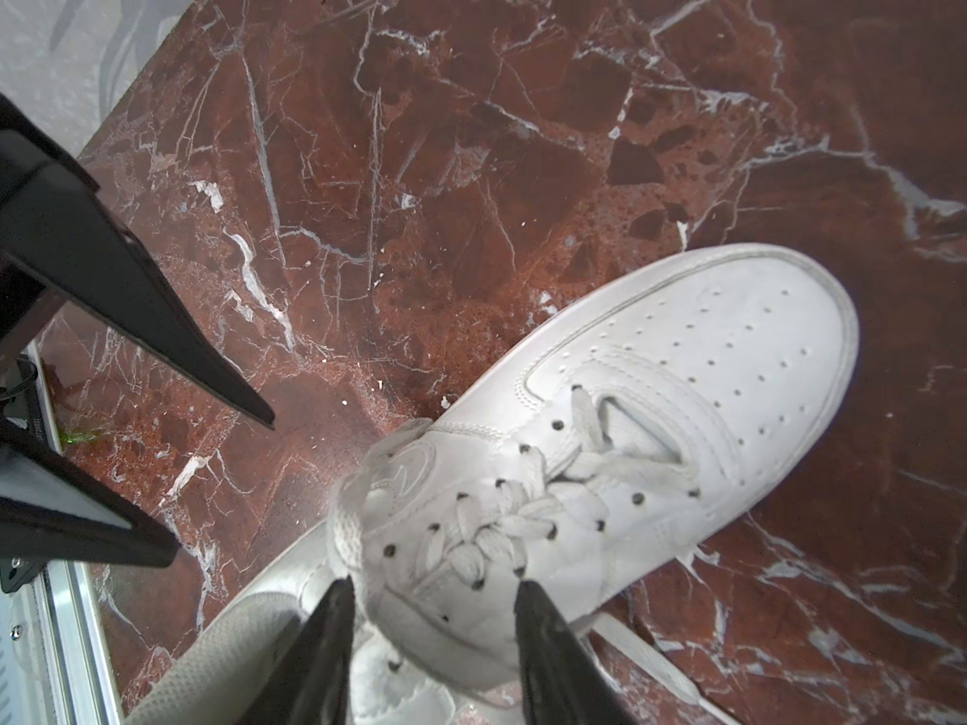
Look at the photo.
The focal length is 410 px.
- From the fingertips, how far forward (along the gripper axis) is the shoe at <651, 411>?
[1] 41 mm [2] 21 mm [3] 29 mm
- [1] 41 mm
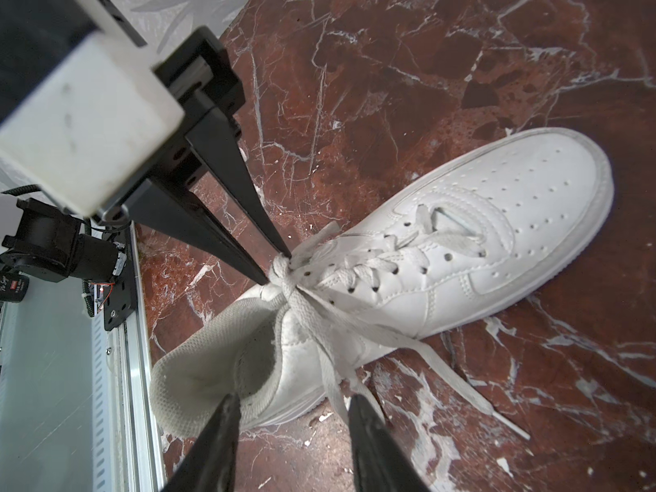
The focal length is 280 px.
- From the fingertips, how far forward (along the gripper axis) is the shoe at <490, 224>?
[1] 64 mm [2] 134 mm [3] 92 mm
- [1] 64 mm
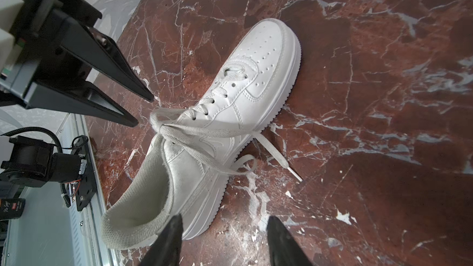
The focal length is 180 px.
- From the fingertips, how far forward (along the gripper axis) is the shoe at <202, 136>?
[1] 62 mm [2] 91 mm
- [2] 91 mm
